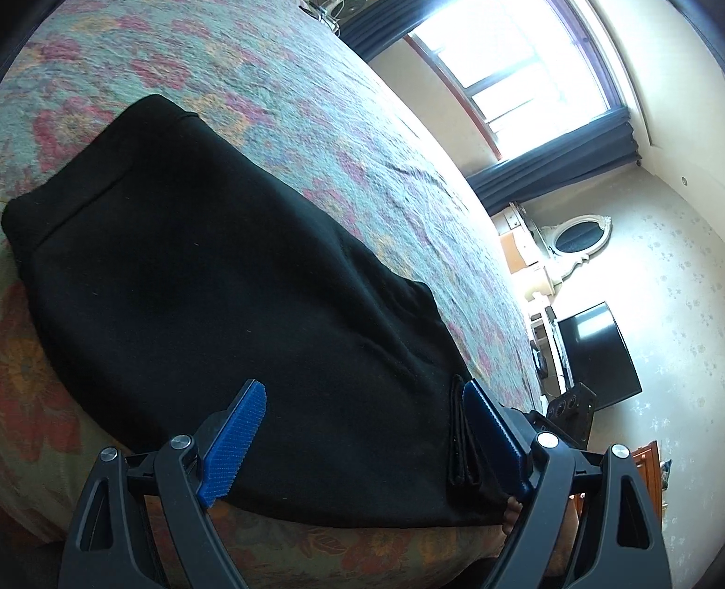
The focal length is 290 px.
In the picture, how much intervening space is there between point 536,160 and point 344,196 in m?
3.269

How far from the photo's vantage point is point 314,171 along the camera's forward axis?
273mm

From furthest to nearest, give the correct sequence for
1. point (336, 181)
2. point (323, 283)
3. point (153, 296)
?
point (336, 181) > point (323, 283) > point (153, 296)

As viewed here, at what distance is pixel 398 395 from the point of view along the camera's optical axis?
0.210 metres

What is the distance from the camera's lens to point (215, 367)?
4.81 inches

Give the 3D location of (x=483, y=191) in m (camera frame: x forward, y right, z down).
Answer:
(2.886, 1.377, -1.183)

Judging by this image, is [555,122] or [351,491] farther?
[555,122]

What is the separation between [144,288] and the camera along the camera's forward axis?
0.106 meters

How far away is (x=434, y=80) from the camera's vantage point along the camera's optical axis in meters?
2.306

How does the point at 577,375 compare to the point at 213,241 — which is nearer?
the point at 213,241

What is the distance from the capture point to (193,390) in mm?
106

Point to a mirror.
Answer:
[578, 236]

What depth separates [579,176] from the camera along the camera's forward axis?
245.3 centimetres

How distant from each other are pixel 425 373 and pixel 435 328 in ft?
0.175

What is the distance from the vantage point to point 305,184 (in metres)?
0.250

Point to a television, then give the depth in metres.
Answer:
[596,353], 1.495 metres

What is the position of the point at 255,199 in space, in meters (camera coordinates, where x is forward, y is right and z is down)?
(0.162, -0.066, -0.060)

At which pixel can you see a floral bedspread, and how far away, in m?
(316,115), 0.344 m

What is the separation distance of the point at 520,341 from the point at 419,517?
819 millimetres

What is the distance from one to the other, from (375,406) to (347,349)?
4.6 centimetres
